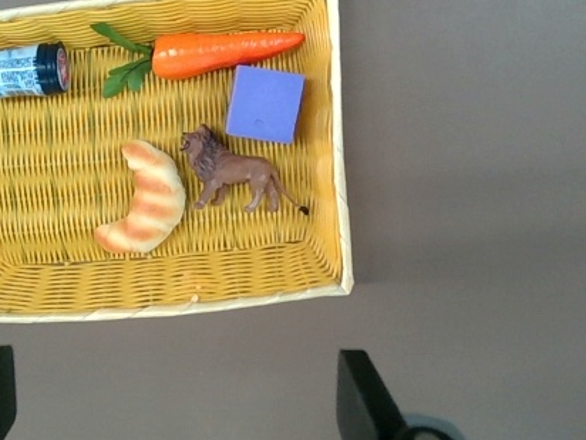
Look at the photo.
**Question:** Work out where to send the fingers, relative to themselves, to reach the can. In centimetres, please.
**Answer:** Left by 15.5 cm, up by 10.3 cm and forward by 34.7 cm.

**Question:** left/right + up/down from the gripper axis to the yellow basket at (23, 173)
In centimetres, please.
**Answer:** Left by 18.5 cm and up by 0.2 cm.

**Question:** tcp to the yellow basket along the approach axis, how far
In centimetres, please.
**Answer:** 40.3 cm.

